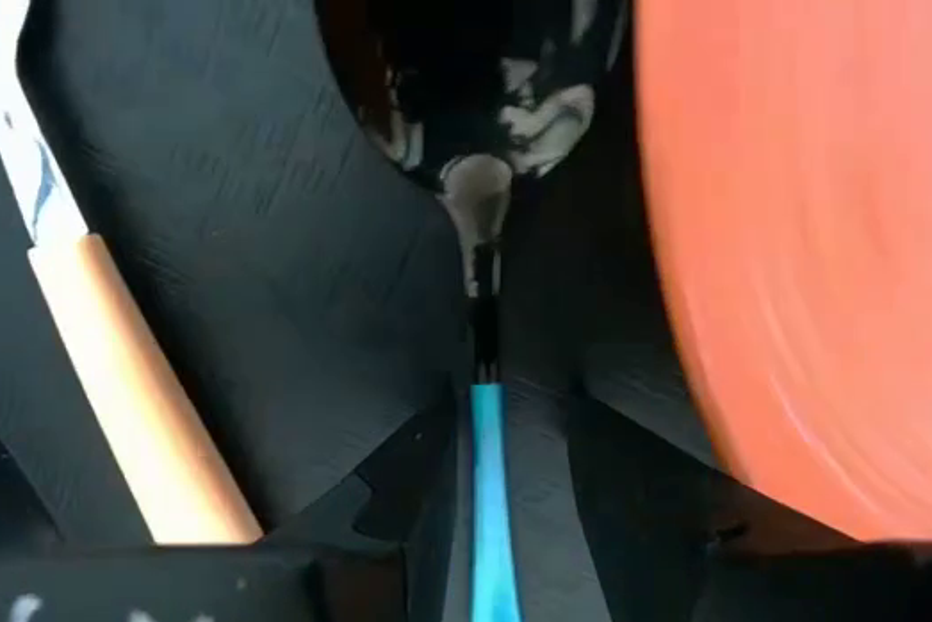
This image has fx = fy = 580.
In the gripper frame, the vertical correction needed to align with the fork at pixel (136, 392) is 12 mm up.
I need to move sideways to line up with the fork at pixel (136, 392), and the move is 64 mm left.
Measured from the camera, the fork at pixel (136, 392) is 96 mm away.
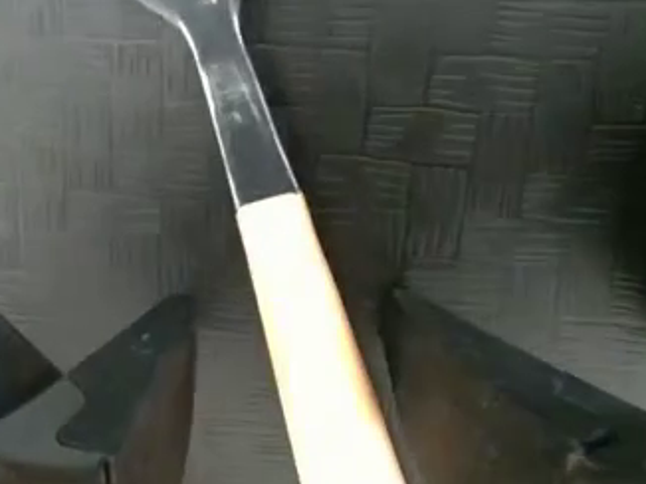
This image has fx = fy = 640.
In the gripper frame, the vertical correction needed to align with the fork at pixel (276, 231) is 21 mm up.
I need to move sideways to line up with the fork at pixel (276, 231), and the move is 3 mm left.
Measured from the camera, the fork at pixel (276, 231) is 94 mm away.
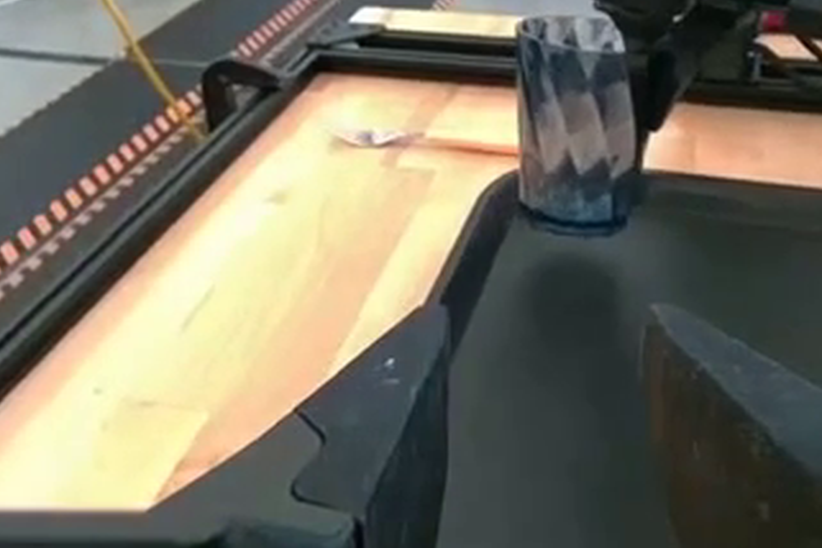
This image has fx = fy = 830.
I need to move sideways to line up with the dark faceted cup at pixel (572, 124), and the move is 46 mm right.
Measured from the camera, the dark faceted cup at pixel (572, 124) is 458 mm away.
